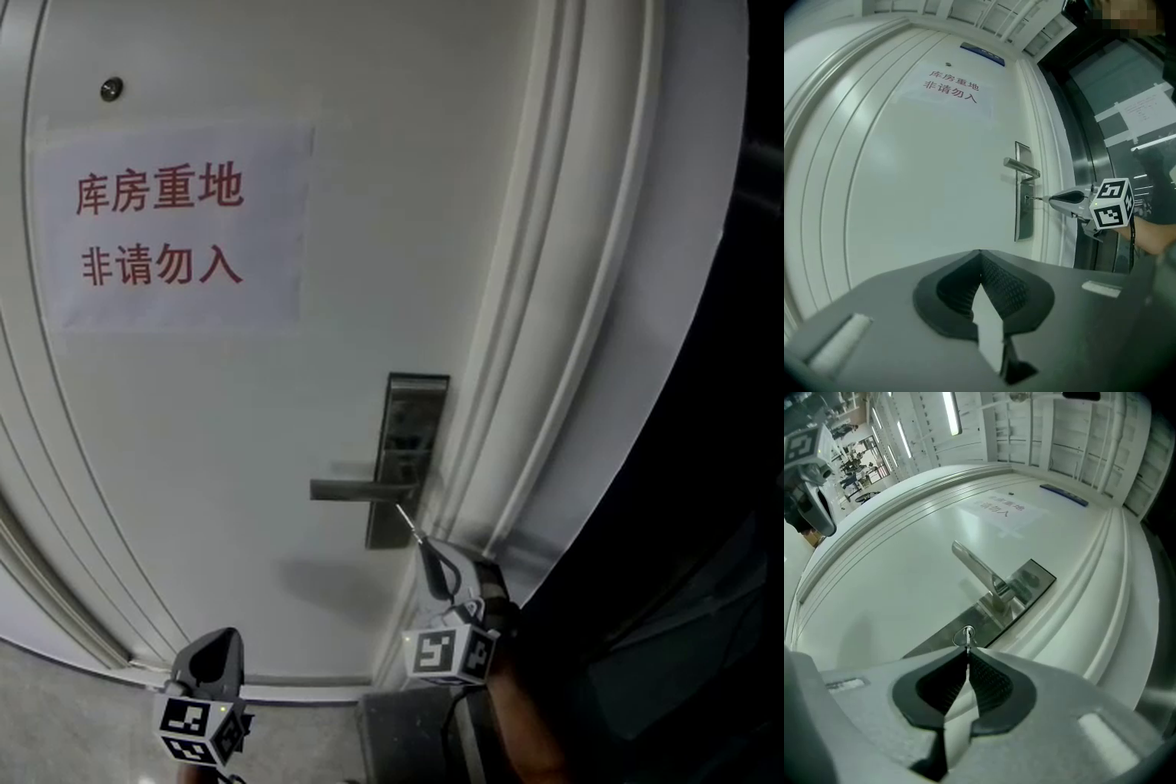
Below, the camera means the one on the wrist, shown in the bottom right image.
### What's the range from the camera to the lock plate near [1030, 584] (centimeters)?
21.0

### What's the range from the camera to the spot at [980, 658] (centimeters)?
8.3

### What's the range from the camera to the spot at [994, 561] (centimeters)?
24.8

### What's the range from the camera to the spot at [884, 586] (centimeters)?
23.5

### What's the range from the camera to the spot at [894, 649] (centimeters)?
16.5

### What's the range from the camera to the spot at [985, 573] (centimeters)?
15.8

